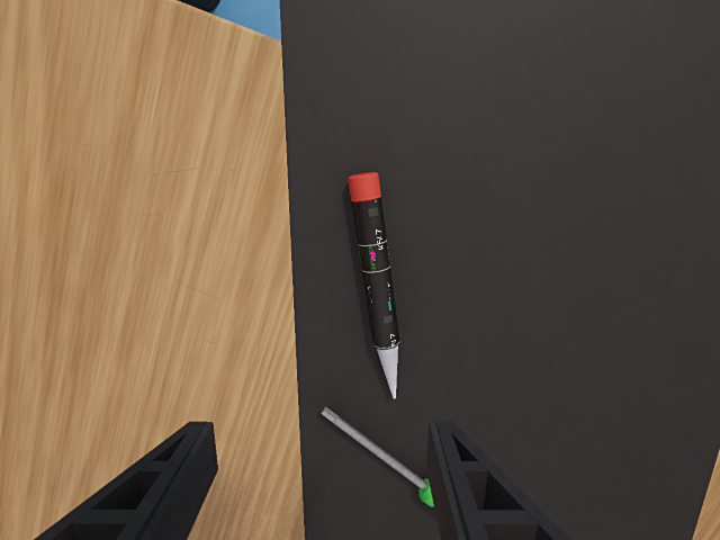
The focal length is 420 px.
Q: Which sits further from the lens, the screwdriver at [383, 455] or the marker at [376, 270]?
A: screwdriver
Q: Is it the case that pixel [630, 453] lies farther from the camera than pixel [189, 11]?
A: Yes.
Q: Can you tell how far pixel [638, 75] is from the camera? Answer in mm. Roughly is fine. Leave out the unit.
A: 199
